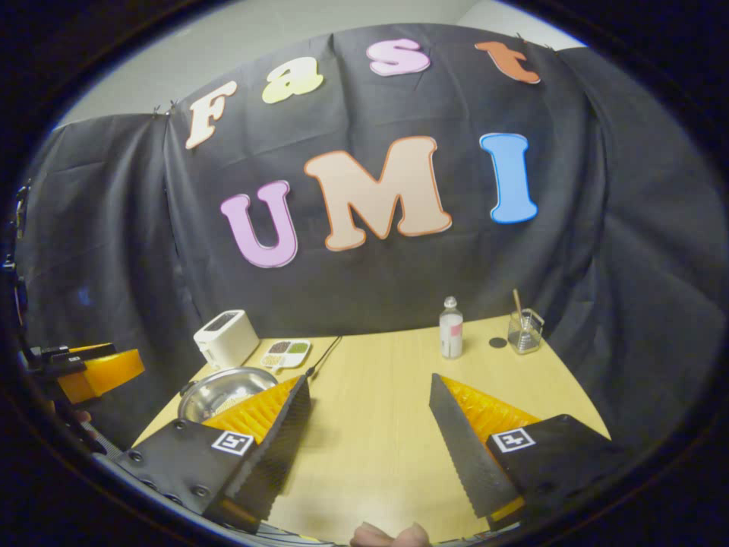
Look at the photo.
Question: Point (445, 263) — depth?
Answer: 691mm.

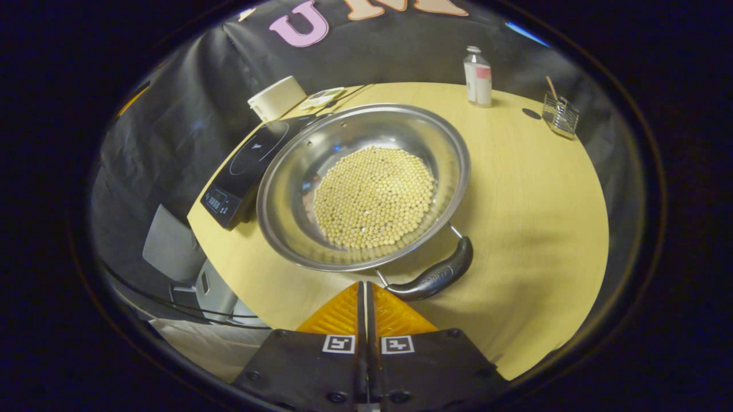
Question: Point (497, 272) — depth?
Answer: 161mm.

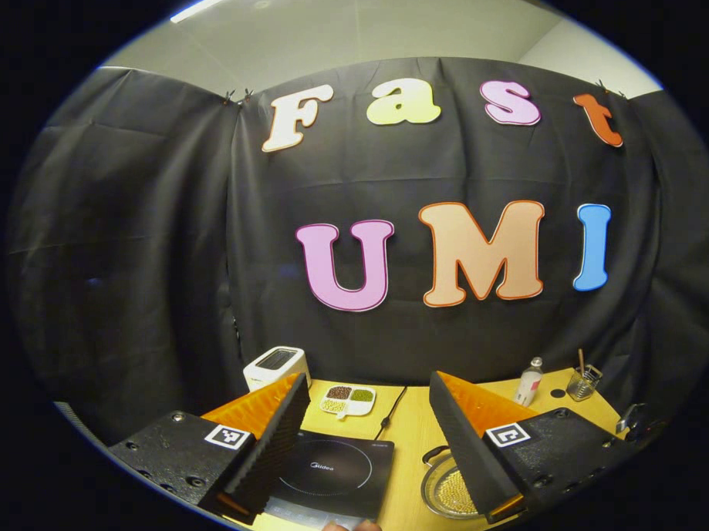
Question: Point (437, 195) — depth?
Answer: 583mm.

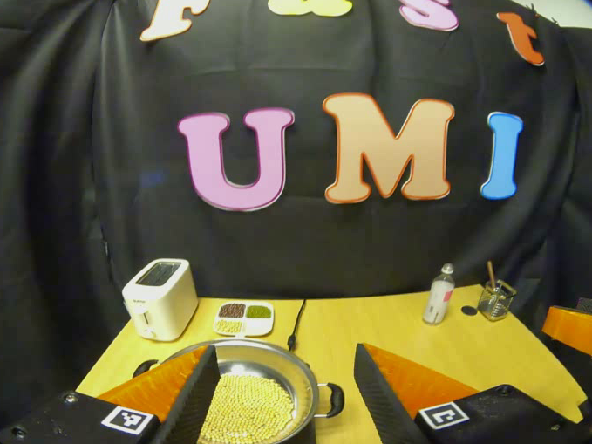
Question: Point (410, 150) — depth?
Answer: 623mm.

